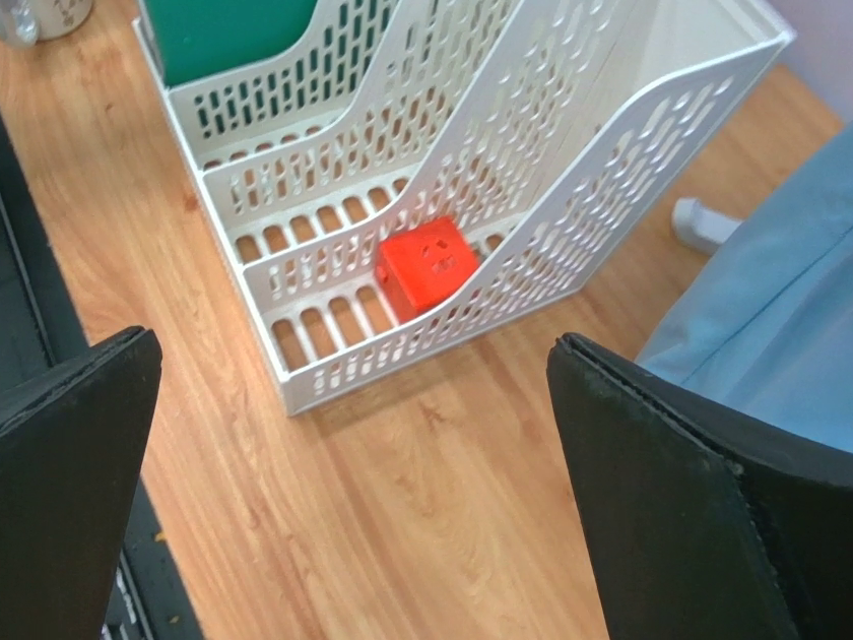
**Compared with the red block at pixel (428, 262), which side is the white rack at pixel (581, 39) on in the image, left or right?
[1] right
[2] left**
[1] right

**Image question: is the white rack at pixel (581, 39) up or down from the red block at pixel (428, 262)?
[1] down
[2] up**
[2] up

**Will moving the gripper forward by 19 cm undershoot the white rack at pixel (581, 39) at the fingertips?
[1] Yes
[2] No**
[1] Yes

